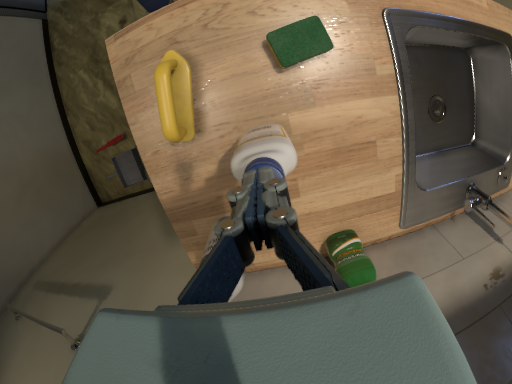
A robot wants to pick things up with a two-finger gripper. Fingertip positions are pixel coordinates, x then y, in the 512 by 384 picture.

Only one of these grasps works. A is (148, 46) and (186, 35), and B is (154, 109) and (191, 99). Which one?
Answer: B

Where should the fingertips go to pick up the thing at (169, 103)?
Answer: [[152, 104], [195, 121]]

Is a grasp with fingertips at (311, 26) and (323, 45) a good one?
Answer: No

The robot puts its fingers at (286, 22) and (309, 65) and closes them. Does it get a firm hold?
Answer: Yes

